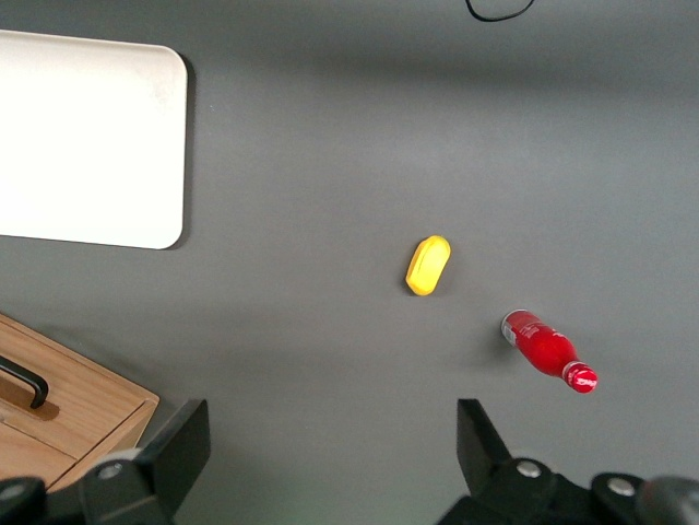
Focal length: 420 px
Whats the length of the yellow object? 0.080 m
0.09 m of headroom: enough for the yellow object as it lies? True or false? True
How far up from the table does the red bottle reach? 0.187 m
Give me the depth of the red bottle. 0.476 m
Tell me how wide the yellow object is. 0.041 m
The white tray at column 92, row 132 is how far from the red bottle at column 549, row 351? 0.644 m
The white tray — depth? 0.562 m
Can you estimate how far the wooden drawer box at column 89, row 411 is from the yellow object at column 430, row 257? 0.472 m
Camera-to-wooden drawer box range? 0.518 m
